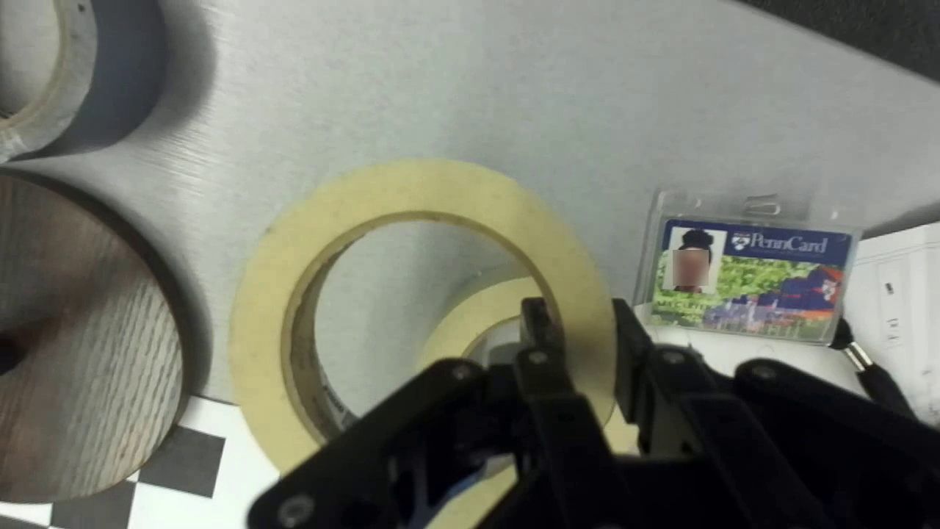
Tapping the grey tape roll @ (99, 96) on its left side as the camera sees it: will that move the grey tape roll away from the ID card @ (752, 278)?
no
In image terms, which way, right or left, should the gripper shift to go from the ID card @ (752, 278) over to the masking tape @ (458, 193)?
left
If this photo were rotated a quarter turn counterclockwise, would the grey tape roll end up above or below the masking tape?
below
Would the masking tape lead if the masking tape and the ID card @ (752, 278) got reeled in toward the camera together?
yes
